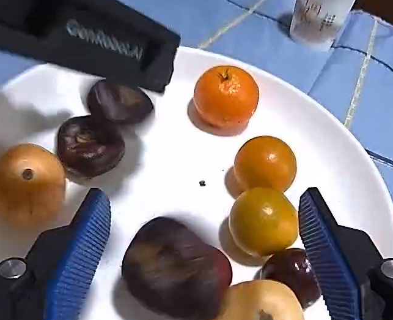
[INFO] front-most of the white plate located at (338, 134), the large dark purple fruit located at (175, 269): The large dark purple fruit.
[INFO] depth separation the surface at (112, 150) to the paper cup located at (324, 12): 15 cm.
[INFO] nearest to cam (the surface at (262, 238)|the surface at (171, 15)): The surface at (262, 238).
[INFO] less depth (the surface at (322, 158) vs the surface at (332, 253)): The surface at (332, 253).
